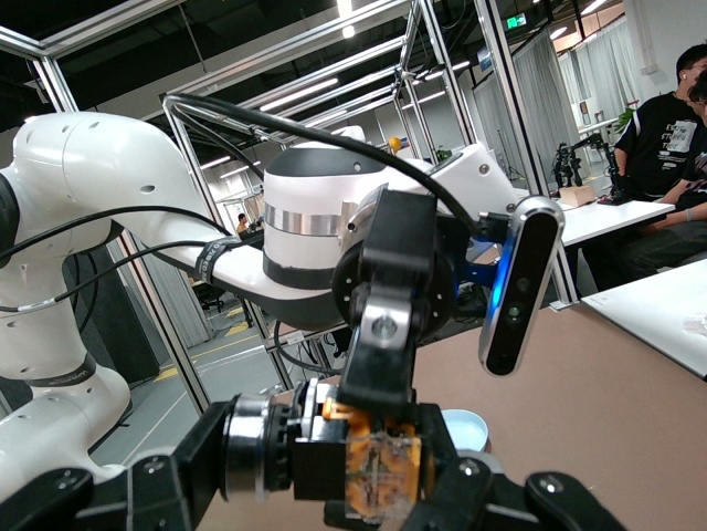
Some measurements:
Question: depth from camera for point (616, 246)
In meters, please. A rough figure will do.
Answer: Approximately 2.09 meters.

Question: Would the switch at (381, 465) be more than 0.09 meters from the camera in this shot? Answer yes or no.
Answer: Yes.

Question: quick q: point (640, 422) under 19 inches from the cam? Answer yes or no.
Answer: No.

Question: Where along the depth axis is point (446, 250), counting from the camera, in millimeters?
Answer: Approximately 218 millimeters.

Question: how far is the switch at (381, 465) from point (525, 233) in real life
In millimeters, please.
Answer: Approximately 123 millimeters.

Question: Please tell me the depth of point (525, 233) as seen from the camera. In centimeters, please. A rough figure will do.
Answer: Approximately 20 centimeters.

